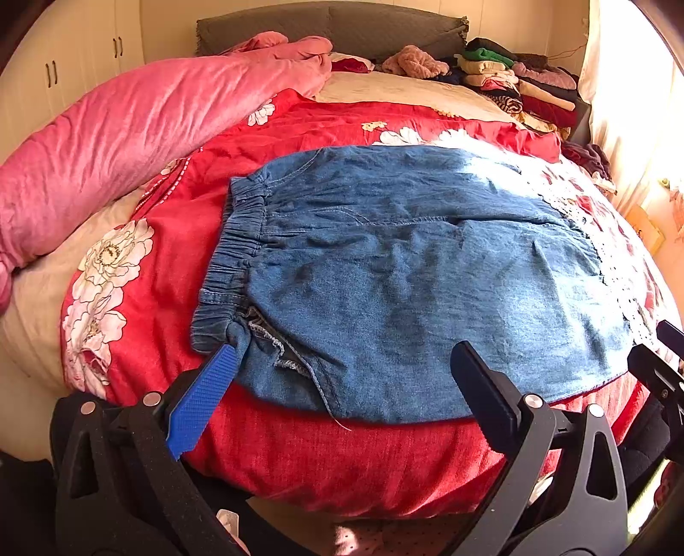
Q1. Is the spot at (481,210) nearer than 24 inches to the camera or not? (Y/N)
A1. Y

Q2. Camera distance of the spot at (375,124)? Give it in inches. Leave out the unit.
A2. 15

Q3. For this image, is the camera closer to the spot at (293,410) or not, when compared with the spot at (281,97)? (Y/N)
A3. Y

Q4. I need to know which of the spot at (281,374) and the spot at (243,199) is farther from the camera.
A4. spot at (243,199)

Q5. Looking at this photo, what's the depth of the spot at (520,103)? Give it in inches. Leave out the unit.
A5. 45

